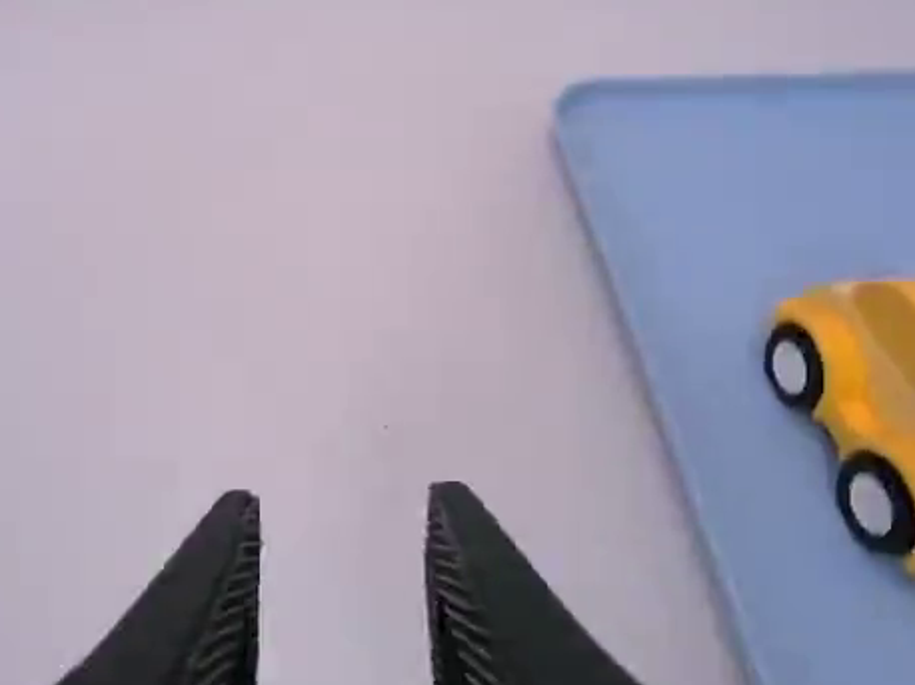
forward gap from the fingertips along the tool axis to the blue tray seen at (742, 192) (centimetres) = 24.5
the blue tray left/right of gripper = right
the yellow car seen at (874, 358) offset from gripper (L/R) (centimetres; positive means right) = 15.6
